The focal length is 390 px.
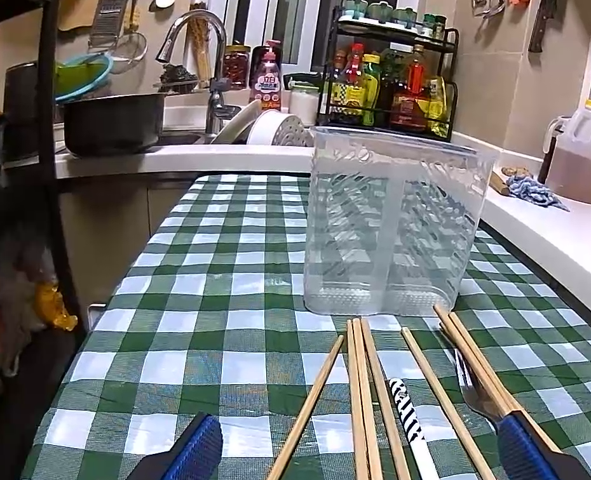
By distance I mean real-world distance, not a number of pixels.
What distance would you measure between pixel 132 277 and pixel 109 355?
12.4 cm

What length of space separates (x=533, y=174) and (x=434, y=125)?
0.373m

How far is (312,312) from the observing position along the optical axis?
0.334 meters

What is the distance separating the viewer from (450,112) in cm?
112.1

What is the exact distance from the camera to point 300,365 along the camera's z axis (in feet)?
0.876

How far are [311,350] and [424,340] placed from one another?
0.309 feet

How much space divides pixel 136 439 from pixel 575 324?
0.419 m

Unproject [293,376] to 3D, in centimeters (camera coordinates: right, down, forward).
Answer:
(-0.3, 9.3, 25.6)

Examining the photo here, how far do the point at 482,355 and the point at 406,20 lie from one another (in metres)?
1.133

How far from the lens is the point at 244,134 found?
0.976 m

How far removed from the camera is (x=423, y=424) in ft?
0.705

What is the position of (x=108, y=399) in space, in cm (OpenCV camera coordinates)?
(-12.8, 9.7, 22.2)

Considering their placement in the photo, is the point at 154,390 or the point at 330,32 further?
the point at 330,32

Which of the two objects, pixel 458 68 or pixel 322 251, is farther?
pixel 458 68

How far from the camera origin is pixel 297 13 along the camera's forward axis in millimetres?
1237

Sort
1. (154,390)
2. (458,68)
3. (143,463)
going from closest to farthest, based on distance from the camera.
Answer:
(143,463) < (154,390) < (458,68)

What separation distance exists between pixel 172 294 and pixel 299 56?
1185mm

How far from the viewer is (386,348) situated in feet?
0.948

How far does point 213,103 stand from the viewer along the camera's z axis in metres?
1.101

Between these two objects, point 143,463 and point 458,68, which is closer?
point 143,463

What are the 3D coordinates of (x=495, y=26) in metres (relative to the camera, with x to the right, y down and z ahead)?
(0.520, -0.639, 0.888)

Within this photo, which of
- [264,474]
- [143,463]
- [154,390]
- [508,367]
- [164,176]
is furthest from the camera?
[164,176]

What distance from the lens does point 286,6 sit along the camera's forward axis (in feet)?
4.026
